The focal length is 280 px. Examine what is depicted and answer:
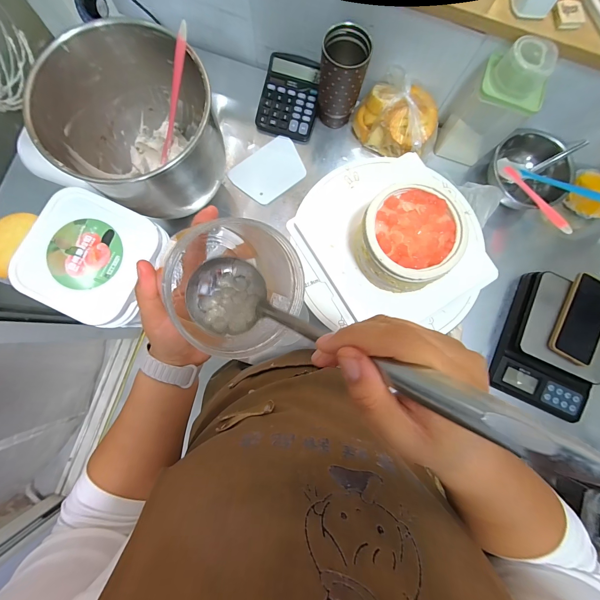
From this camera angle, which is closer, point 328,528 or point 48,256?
point 328,528

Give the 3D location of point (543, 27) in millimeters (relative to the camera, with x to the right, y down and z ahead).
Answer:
(370, -413, 428)

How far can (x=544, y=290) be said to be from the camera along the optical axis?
536 mm

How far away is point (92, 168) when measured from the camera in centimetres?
45.4

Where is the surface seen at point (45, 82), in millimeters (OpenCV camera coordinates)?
(-335, -285, 371)

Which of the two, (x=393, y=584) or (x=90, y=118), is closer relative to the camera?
(x=393, y=584)

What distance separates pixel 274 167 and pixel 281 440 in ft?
1.716

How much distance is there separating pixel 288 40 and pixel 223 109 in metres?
0.531

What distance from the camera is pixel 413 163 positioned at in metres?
0.434

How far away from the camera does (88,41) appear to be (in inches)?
13.98

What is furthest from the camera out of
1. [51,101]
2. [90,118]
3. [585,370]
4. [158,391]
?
[585,370]

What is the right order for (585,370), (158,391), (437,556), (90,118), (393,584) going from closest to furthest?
(393,584) < (437,556) < (158,391) < (90,118) < (585,370)

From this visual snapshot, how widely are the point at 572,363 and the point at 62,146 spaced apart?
0.911 m

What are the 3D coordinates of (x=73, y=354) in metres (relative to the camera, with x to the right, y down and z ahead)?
(-0.878, 0.210, 1.090)

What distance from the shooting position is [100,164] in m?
0.479

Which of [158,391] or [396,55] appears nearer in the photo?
[158,391]

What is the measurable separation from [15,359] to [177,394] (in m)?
0.958

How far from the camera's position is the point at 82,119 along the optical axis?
43.3 centimetres

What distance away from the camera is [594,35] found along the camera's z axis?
1.380 feet

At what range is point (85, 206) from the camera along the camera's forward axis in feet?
1.347

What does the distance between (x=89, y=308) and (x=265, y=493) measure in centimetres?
37.1

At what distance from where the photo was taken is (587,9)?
0.418 meters

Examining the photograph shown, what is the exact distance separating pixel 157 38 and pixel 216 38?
26.2cm
